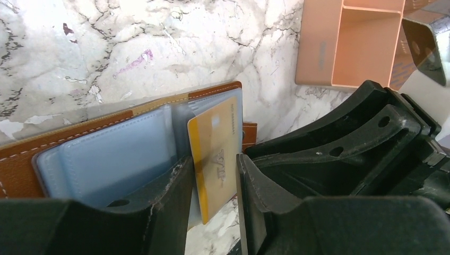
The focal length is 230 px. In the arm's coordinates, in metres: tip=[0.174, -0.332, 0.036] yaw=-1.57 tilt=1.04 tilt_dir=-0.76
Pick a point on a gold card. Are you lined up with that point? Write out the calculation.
Gold card: at (213, 127)
Where the gripper would land, going straight down: (205, 156)
Offset right in the image ≈ 0.007 m
Offset up in the image ≈ 0.019 m
Image right, in the arm's axes = (cos(yaw), sin(yaw)) = (cos(-1.57), sin(-1.57)) = (0.001, -1.000)
Image up, in the arm's axes = (-sin(yaw), cos(yaw)) = (1.000, 0.001)
Move = offset right · image right + offset up · image up = 0.007 · (0.001, -1.000) + 0.019 · (1.000, 0.001) = (0.019, -0.007) m
Goal = tip + move = (0.174, -0.332) + (0.019, -0.007) = (0.193, -0.339) m
Length of the move = √(0.019² + (-0.007)²) = 0.02025 m
Lined up (within 0.02 m)? 0.02025 ≥ 0.02, so no
